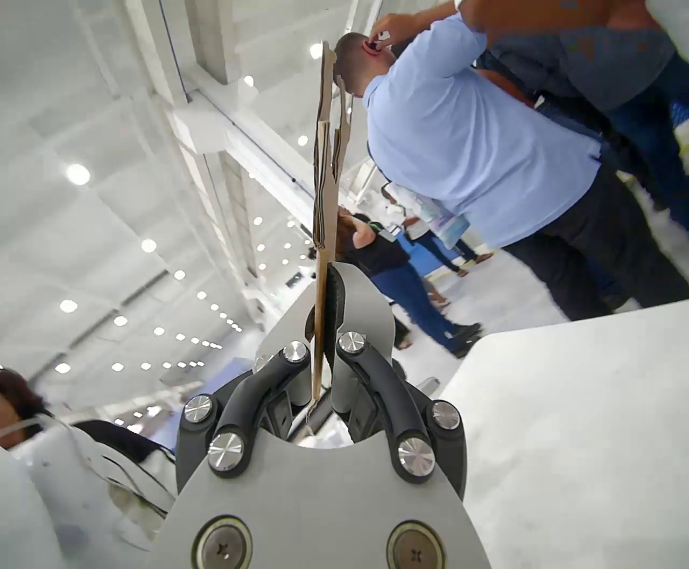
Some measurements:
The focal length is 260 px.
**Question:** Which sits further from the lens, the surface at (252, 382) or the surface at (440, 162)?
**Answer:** the surface at (440, 162)

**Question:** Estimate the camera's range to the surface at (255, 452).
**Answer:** 5.9 cm

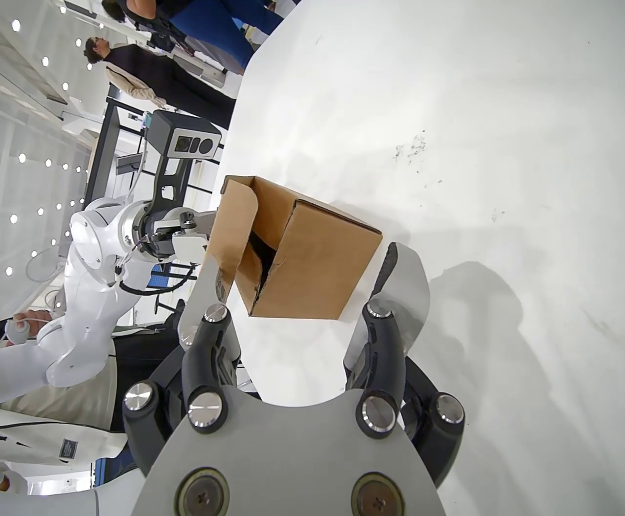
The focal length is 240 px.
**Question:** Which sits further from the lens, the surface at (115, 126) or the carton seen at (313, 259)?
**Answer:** the surface at (115, 126)

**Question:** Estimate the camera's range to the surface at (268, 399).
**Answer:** 25.9 cm

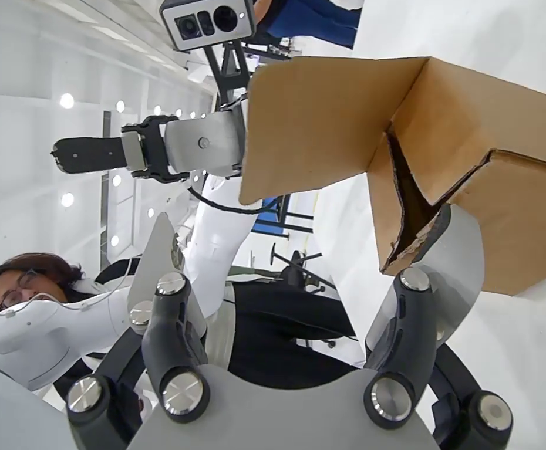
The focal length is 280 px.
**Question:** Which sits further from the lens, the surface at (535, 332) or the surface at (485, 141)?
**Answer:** the surface at (535, 332)

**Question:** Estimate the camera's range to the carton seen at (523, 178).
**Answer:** 8.4 cm

